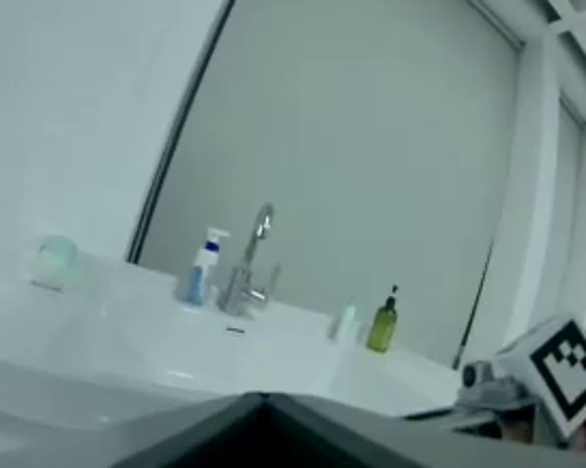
Comparing how far pixel 280,217 and pixel 63,226 are from the camera, the nearer is pixel 63,226.
distance from pixel 546,149 to pixel 63,226 is roughly 206.7 cm
In camera coordinates, pixel 531,9 has a depth of 139.0 cm.
The distance between the lens and pixel 308,31 is 106.8 cm.
The camera is separated from pixel 473,119 by 143.3 cm.
Of pixel 546,149 and pixel 11,65, the shallower in depth is pixel 11,65.
A straight line from pixel 308,31 to pixel 473,119 would be 91.3 cm long.
